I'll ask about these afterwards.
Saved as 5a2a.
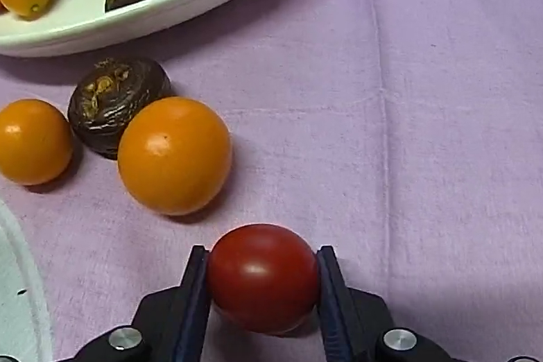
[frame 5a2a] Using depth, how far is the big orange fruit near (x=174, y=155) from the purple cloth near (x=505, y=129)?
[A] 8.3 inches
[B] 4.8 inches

B

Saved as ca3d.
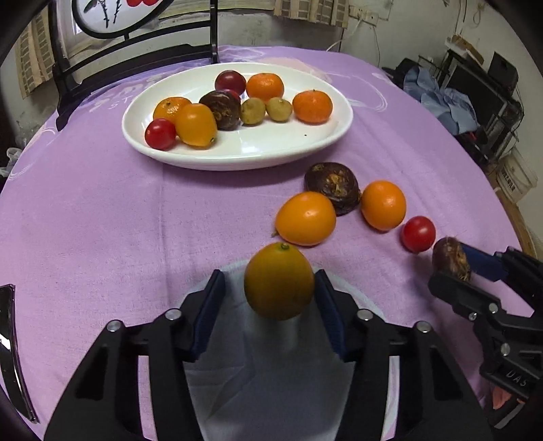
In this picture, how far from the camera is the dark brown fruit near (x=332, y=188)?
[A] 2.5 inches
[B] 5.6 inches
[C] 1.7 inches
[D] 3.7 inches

B

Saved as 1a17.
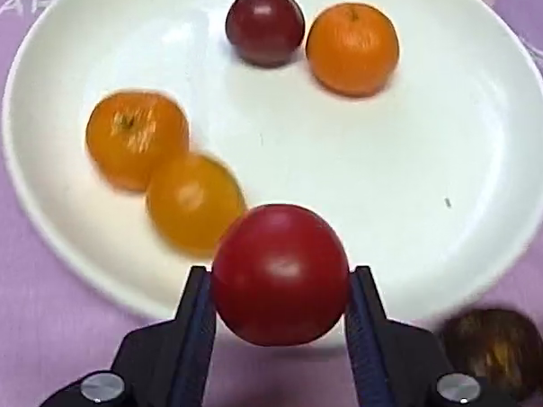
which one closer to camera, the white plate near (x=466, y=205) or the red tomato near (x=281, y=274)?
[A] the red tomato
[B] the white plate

A

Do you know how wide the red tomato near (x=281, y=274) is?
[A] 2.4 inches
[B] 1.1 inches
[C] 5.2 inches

B

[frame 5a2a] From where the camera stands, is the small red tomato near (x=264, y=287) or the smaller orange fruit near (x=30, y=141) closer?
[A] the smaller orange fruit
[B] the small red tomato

B

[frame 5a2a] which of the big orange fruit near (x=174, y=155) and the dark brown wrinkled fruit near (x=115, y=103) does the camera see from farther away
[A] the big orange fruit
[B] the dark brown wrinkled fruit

B

